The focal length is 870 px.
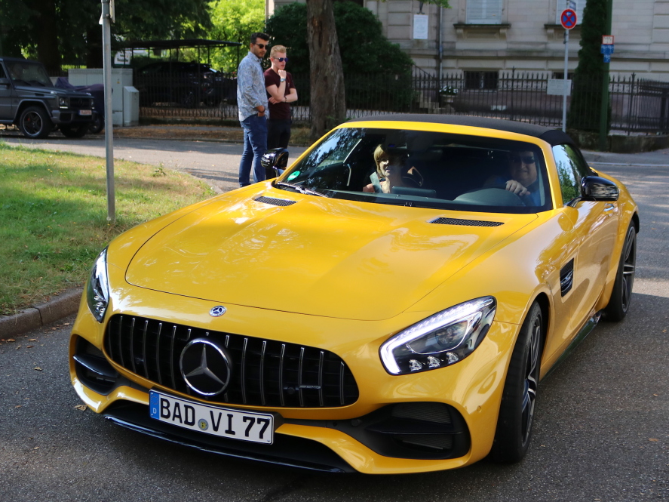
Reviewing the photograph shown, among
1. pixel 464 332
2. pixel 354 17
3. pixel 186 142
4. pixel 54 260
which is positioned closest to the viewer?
pixel 464 332

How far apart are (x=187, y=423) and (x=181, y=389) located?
0.13m

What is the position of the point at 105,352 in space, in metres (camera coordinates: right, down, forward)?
(-0.95, 0.42, 3.60)

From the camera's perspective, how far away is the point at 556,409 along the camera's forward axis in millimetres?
4398

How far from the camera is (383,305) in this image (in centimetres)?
331

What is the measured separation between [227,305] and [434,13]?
30.4 metres

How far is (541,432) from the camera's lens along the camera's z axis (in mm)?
4085

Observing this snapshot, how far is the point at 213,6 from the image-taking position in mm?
52003

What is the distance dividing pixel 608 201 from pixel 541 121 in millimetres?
21172

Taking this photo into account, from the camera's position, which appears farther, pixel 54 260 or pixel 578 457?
pixel 54 260

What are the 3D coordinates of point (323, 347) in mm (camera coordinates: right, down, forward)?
(-41, 351, 3150)

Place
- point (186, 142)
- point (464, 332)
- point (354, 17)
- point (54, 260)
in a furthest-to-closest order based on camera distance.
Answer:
point (354, 17), point (186, 142), point (54, 260), point (464, 332)

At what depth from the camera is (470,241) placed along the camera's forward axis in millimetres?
3934

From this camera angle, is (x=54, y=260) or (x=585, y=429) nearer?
(x=585, y=429)

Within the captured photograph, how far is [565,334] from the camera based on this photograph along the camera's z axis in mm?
4367

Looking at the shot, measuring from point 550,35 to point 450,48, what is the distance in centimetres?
356

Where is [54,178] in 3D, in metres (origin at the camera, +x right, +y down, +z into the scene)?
(-3.65, -0.94, 11.31)

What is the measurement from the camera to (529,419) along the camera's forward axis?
373 cm

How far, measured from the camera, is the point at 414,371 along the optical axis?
3145 millimetres

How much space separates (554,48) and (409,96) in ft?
29.0

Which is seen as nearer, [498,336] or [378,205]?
[498,336]

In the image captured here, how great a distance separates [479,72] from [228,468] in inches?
1196

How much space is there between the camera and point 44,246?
23.4ft
